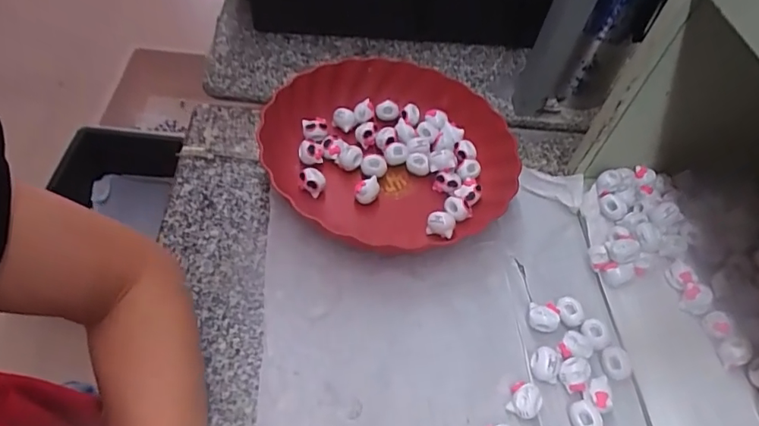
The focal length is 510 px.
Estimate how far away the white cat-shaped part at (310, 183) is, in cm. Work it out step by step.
Endpoints: (301, 170), (323, 190)
Real size: about 2.8 cm
Size in pixels = sqrt((323 - 301)^2 + (190 - 170)^2) = 30 px
Distance = focal length * real size / size in pixels = 510 * 2.8 / 30 = 47.6 cm
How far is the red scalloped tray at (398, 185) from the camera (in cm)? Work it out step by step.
Endpoints: (258, 154), (518, 154)
Real size: about 26.0 cm
Size in pixels = 518 - 258 = 260 px
Distance = focal length * real size / size in pixels = 510 * 26.0 / 260 = 51.0 cm
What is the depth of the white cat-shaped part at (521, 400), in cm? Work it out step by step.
Endpoints: (531, 382), (520, 418)
Real size: about 2.8 cm
Size in pixels = sqrt((531 - 520)^2 + (418 - 382)^2) = 38 px
Distance = focal length * real size / size in pixels = 510 * 2.8 / 38 = 37.6 cm
